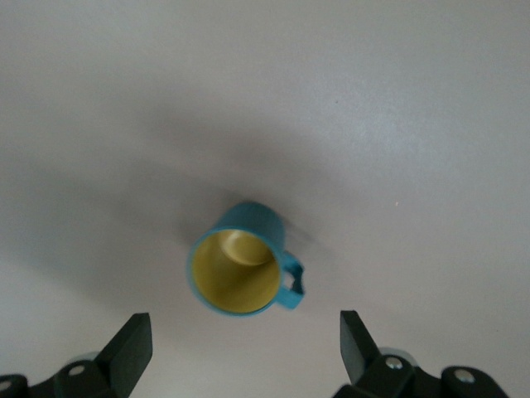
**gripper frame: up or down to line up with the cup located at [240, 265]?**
Down

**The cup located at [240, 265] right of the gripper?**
No

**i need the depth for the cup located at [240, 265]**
35.0 cm

